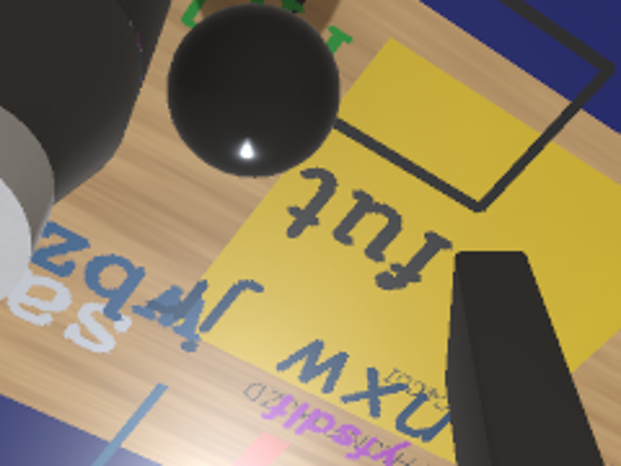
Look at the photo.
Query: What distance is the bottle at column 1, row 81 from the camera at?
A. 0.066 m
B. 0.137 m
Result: B.
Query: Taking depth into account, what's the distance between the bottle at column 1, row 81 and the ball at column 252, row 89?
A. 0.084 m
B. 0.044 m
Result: A.
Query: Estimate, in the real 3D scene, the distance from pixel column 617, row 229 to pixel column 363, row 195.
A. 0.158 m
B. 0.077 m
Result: B.
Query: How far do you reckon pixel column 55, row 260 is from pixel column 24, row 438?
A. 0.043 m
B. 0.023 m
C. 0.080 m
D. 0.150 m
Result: C.
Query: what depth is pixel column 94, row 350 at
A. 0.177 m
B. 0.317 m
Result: B.
